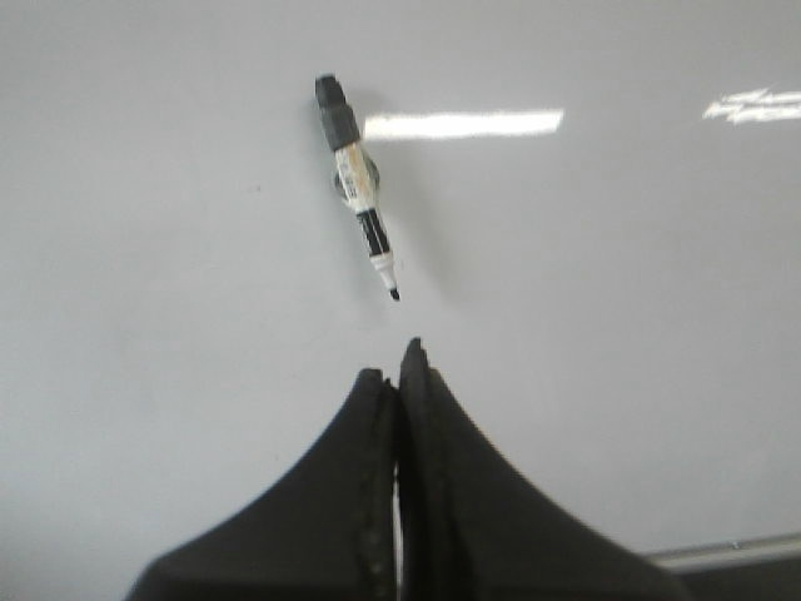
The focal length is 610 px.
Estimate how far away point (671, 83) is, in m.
0.404
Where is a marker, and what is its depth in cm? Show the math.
Pixel: (357, 174)
Edge pixels: (333, 77), (379, 274)
Size in the image = √((379 − 333)² + (274 − 77)²) = 202 px
Actual size ≈ 12.0 cm
Distance = focal length × actual size / size in the image = 610 × 12.0 / 202 = 36.2 cm
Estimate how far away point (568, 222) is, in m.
0.411
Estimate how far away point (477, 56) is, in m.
0.389
